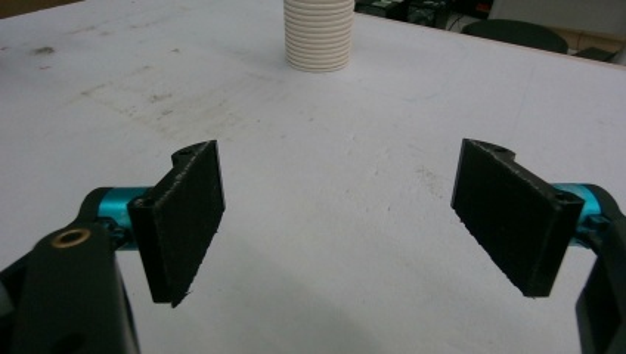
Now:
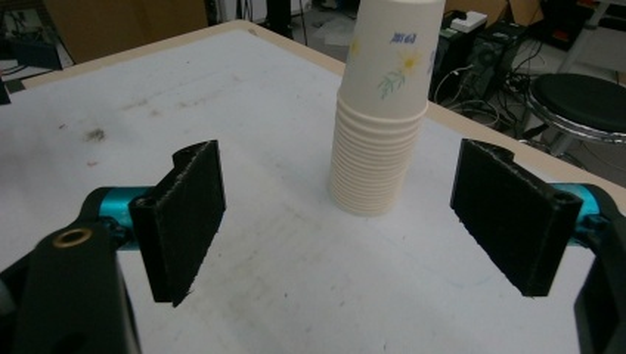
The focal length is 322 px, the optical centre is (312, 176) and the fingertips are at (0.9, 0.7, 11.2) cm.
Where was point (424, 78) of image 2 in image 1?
out of view
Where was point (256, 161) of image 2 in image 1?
[214, 52]
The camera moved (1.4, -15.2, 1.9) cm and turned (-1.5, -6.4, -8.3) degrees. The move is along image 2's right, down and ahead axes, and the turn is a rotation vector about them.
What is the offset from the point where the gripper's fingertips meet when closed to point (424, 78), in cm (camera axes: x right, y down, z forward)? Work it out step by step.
Match in image 1: out of view, so can't triangulate
Estimated depth ≈ 22.1 cm
Right of the camera = (x - centre x) * depth / focal length = (424 - 312) * 22.1 / 322 = 7.7 cm
Down from the camera = (y - centre y) * depth / focal length = (78 - 176) * 22.1 / 322 = -6.7 cm
Offset = (right, down, depth) - fingertips = (7.7, -6.7, 22.1) - (0.9, 0.7, 11.2) = (6.8, -7.4, 10.9) cm
If I closed now, would that point be between the fingertips? no
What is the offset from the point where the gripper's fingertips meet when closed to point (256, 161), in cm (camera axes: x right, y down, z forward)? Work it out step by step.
Match in image 1: (214, 52)
Lens distortion: small
Corrected for the turn = (214, 52) rotated by (1.5, 6.4, 8.3) degrees = (270, 35)
Shift in y = 35 - 161 = -126 px
Pixels from centre = 35 - 176 = -141 px
Depth = (focal length * move down - pixels from centre * move ahead) / shift = (322 * (-15.2) - (-141) * 1.9) / (-126) = (-4894.4 - (-267.9)) / (-126) = -4626.5 / (-126) = 36.7 cm
Right of the camera = (x - centre x) * depth / focal length = (256 - 312) * 36.7 / 322 = -6.4 cm
Down from the camera = (y - centre y) * depth / focal length = (161 - 176) * 36.7 / 322 = -1.7 cm
Offset = (right, down, depth) - fingertips = (-6.4, -1.7, 36.7) - (0.9, 0.7, 11.2) = (-7.3, -2.4, 25.5) cm
If I closed now, would that point be between the fingertips? no
